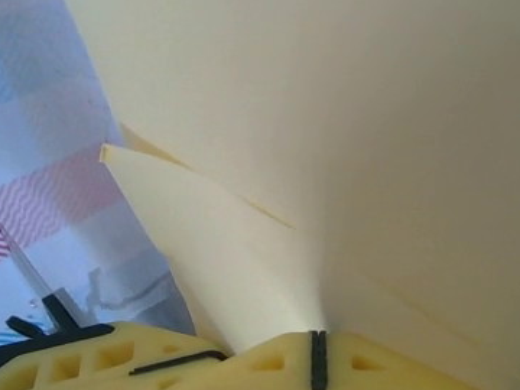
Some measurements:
**does the tool need to go right to center on the paper near (465, 39)
(Y/N)**
Y

**depth from camera for the paper near (465, 39)
I need it in millimetres.**
49

